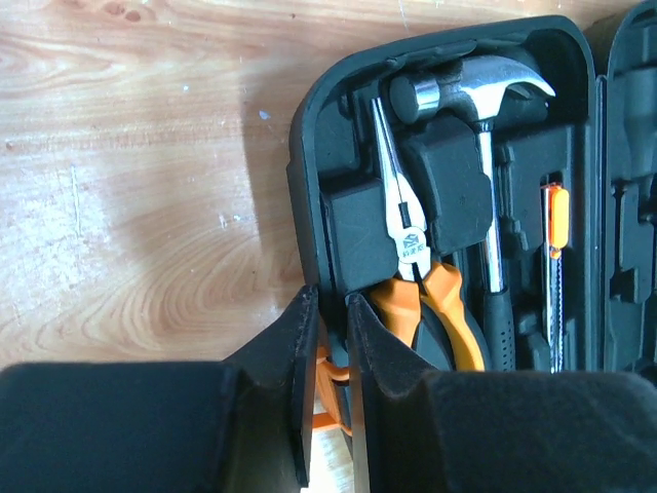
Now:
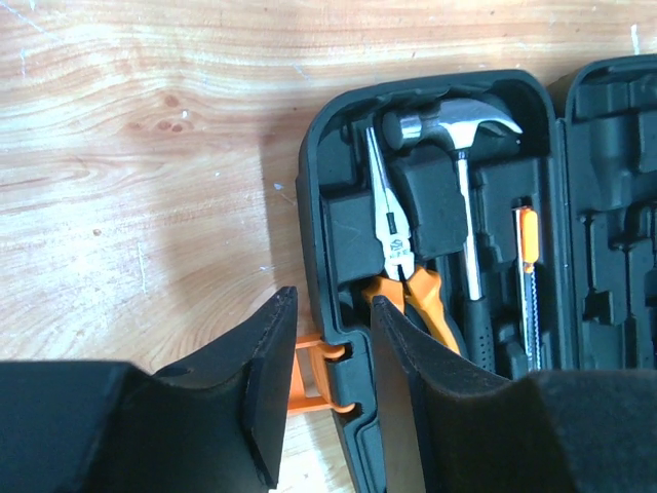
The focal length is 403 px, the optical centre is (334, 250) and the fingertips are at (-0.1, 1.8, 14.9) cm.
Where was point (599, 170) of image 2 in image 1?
[630, 133]
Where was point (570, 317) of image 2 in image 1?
[597, 303]
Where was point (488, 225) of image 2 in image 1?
[513, 209]
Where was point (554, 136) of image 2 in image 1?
[593, 98]
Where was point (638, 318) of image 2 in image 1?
out of view
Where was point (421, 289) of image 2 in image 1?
[440, 289]
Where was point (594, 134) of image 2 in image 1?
[628, 89]
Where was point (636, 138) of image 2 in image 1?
out of view
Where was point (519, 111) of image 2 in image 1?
[552, 66]
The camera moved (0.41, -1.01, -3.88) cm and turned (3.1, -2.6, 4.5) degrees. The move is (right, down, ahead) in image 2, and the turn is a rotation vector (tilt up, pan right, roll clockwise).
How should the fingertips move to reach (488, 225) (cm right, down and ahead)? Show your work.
Same point in image 1: (513, 209)
Lens distortion: small
With the camera's turn undone = (513, 209) rotated by (-3.1, 2.6, -4.5) degrees = (531, 215)
Disparity in x = 531 − 488 = 43 px
Pixels from centre = 531 − 334 = 197 px
Depth = (focal length × move right − pixels from centre × move ahead) / disparity = (403 × 0.41 − 197 × (-3.88)) / 43 = (165.23 − (-764.36)) / 43 = 929.59 / 43 = 21.6 cm
Right of the camera = (x − centre x) × depth / focal length = (488 − 334) × 21.6 / 403 = 8.3 cm
Down from the camera = (y − centre y) × depth / focal length = (225 − 250) × 21.6 / 403 = -1.3 cm
From the fingertips = (right, down, depth) − fingertips = (8.3, -1.3, 21.6) − (-0.1, 1.8, 14.9) = (8.4, -3.1, 6.7) cm
Between the fingers? no
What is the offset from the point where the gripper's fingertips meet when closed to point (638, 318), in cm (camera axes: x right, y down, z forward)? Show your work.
Same point in image 1: out of view, so can't triangulate
Depth ≈ 27.3 cm
Right of the camera ≈ 20.9 cm
Down from the camera ≈ 4.7 cm
From the fingertips = (right, down, depth) − fingertips = (20.9, 4.7, 27.3) − (-0.1, 1.8, 14.9) = (21.0, 2.9, 12.4) cm
Between the fingers? no
